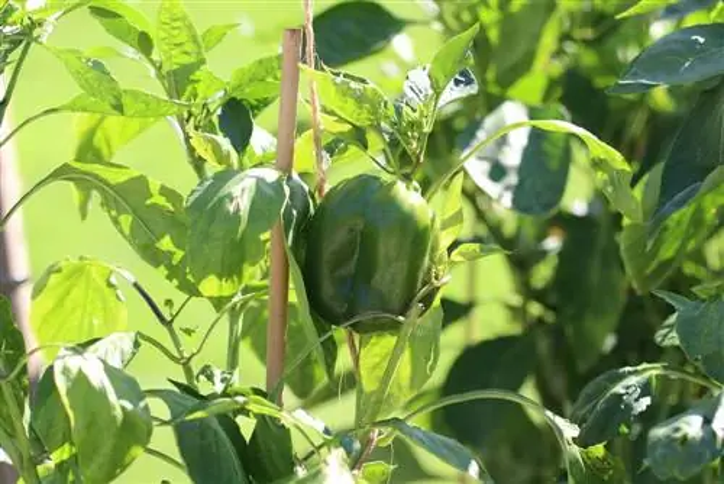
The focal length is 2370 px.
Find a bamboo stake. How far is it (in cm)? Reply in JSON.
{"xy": [278, 232], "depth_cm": 135.5}
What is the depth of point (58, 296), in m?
1.462
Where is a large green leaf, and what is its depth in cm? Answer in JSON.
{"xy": [136, 213], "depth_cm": 141.8}
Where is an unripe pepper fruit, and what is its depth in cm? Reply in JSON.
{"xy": [369, 251], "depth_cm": 134.8}
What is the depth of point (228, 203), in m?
1.289
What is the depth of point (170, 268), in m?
1.433
